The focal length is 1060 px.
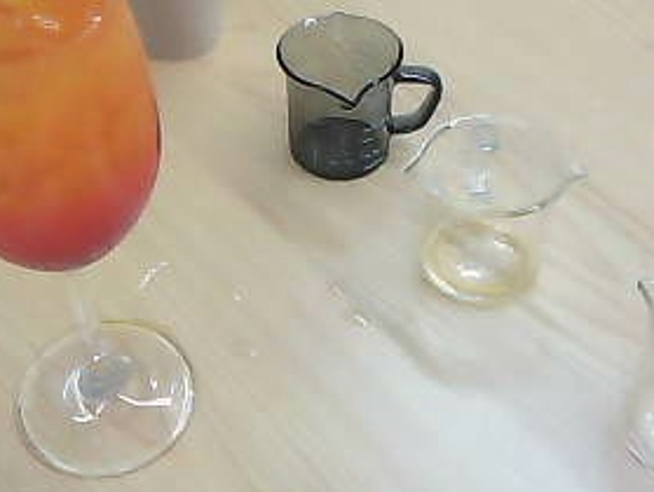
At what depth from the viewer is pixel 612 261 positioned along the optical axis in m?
0.496

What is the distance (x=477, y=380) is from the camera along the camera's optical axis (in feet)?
1.486

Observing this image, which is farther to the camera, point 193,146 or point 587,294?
point 193,146

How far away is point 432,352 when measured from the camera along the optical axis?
46.3cm

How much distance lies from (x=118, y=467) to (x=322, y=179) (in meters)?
0.180

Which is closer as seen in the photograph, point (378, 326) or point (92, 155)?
point (92, 155)

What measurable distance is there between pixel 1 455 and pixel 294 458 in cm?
11.8

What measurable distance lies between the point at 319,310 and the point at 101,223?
0.581ft

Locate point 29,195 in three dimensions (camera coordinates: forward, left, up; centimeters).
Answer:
(30.1, 8.6, 1.4)

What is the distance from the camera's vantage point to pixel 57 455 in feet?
1.395

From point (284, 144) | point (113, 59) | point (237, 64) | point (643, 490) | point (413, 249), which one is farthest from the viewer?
point (237, 64)

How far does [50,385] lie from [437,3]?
32.6 centimetres

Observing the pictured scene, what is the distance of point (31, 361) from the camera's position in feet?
1.497

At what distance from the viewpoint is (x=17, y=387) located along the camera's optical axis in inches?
17.64

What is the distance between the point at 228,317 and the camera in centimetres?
47.3

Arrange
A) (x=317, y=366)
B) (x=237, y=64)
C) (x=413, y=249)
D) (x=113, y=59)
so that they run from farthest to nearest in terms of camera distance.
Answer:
(x=237, y=64) → (x=413, y=249) → (x=317, y=366) → (x=113, y=59)

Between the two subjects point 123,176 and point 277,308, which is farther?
point 277,308

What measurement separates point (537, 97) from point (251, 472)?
0.262 metres

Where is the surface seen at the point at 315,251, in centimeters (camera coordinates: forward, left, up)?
(50.0, 0.5, -0.3)

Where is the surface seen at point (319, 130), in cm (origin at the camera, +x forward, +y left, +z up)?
(51.0, 0.3, 5.5)

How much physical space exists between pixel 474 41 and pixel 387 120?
0.109 meters

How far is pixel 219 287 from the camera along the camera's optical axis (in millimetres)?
486

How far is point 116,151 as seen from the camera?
11.97 inches
